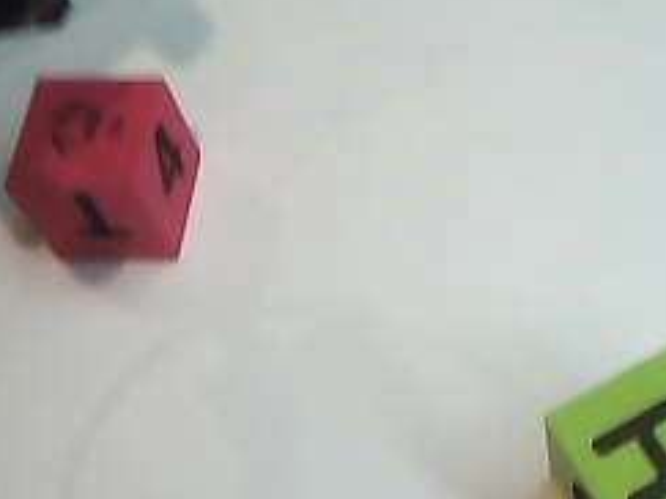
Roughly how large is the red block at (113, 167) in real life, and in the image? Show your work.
True size ≈ 7.0 cm
Edges: (12, 167), (195, 167)
Size in the image = 195 - 12 = 183 px
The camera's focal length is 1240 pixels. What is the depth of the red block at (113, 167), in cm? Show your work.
Distance from the camera = focal length × true size / size in the image = 1240 × 7.0 / 183 = 47.4 cm
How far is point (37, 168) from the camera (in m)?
0.450
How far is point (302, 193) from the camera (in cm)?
49.3
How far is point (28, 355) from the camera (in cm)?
47.0
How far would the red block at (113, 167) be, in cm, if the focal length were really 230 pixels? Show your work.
Distance from the camera = focal length × true size / size in the image = 230 × 7.0 / 183 = 8.8 cm
